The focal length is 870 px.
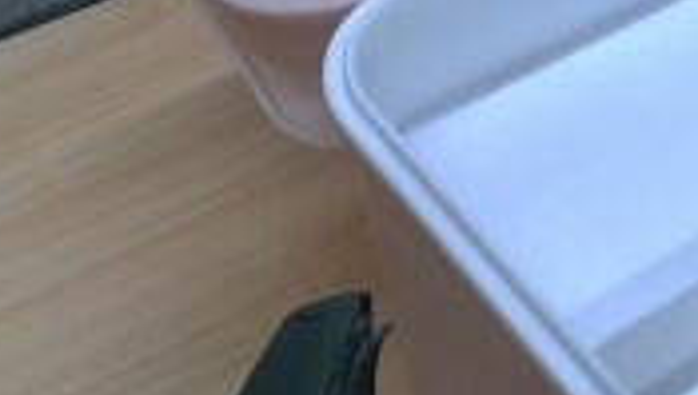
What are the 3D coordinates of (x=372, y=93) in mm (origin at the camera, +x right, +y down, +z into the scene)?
(5, -19, 169)

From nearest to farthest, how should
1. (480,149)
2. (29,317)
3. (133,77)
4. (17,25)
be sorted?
(480,149), (29,317), (133,77), (17,25)

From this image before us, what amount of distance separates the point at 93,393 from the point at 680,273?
186 millimetres

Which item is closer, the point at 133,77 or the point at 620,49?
the point at 620,49

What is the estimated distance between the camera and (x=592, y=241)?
0.156 meters

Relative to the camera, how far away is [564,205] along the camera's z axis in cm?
16.2

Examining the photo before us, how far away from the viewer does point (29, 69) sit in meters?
0.375

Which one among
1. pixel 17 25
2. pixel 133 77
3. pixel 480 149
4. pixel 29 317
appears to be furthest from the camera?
pixel 17 25

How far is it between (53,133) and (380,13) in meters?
0.217

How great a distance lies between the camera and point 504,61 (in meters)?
0.181

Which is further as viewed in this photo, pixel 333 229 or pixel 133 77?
pixel 133 77

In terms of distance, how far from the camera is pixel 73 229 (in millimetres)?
314

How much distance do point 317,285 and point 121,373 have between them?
6.5 cm

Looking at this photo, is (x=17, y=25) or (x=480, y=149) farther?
(x=17, y=25)

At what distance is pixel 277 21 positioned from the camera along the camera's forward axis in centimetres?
18.7

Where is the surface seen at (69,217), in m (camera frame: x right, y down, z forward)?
(-0.096, 0.008, 0.318)

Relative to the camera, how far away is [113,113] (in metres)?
0.350

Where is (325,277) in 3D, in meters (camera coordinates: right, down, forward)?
(-0.007, 0.026, 0.284)

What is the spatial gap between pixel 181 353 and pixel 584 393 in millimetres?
186

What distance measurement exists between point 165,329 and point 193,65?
0.408ft

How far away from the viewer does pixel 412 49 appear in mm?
171

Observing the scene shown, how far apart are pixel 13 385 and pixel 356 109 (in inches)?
7.11

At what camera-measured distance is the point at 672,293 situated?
14.6 centimetres
